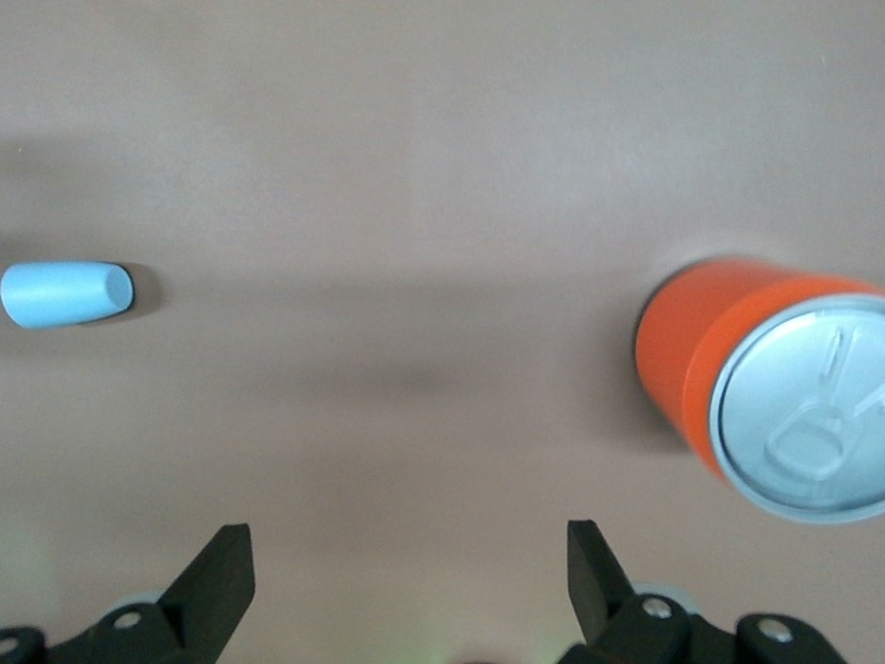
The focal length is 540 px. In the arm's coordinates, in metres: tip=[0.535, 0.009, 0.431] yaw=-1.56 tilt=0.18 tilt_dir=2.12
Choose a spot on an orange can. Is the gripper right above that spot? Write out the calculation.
Orange can: pixel (761, 356)
Spot straight below the gripper: (492, 306)
Offset right in the image ≈ 0.197 m
Offset up in the image ≈ -0.002 m
Image right, in the arm's axes = (cos(yaw), sin(yaw)) = (cos(-1.56), sin(-1.56)) = (0.011, -1.000)
Image up, in the arm's axes = (-sin(yaw), cos(yaw)) = (1.000, 0.011)
Move = offset right × image right + offset up × image up = 0.197 × (0.011, -1.000) + (-0.002) × (1.000, 0.011) = (0.000, -0.197) m
New position = tip + move = (0.535, 0.009) + (0.000, -0.197) = (0.535, -0.188) m
Length of the move = √(0.000² + (-0.197)²) = 0.197 m
Lined up (within 0.02 m)? 0.197 ≥ 0.02, so no
